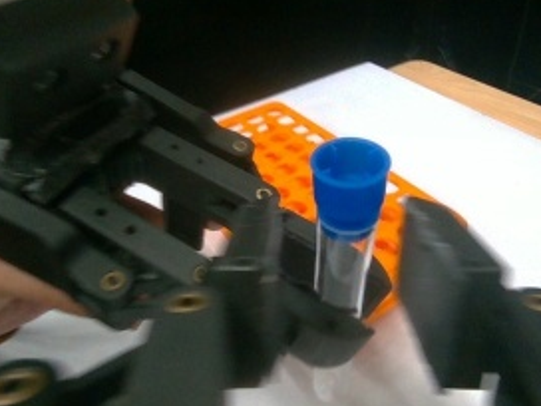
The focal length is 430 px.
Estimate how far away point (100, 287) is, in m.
0.107
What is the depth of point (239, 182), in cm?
14.2
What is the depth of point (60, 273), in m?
0.113
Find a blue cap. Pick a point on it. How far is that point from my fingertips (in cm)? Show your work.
Where the fingertips would meet: pixel (331, 235), depth ≈ 11.2 cm
Blue cap: pixel (349, 162), depth ≈ 9.0 cm
Ahead = object depth - fingertip depth = 9.0 - 11.2 = -2.2 cm
Right of the fingertips ≈ 0.2 cm
Down from the fingertips ≈ -1.7 cm
Total distance = √(ahead² + right² + down²) = √((-2.2)² + 0.2² + (-1.7)²) = 2.8 cm
